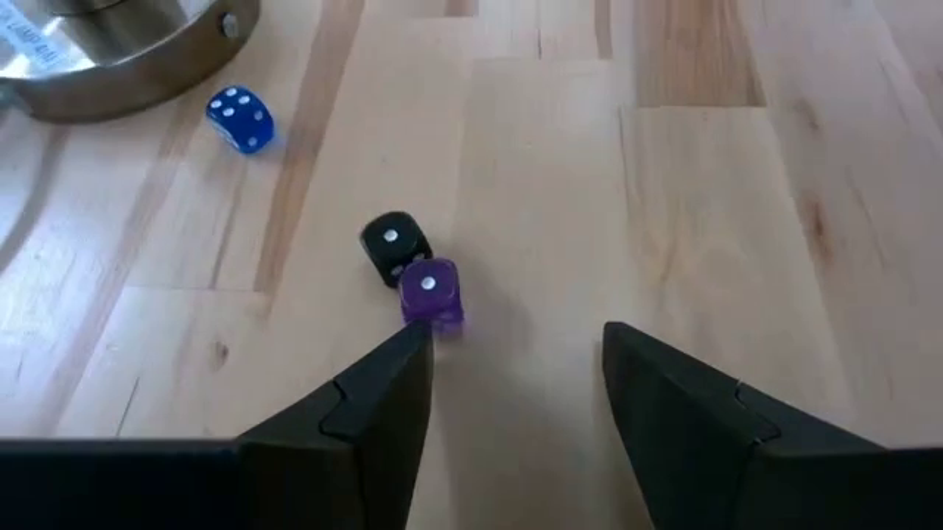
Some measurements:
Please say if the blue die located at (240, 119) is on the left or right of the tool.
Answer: left
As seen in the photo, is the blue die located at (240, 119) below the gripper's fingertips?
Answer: no
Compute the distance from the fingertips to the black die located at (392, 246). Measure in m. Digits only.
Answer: 0.038
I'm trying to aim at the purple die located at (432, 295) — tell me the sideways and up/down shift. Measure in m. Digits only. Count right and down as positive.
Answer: -0.019, -0.014
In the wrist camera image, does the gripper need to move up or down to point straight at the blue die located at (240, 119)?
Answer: up
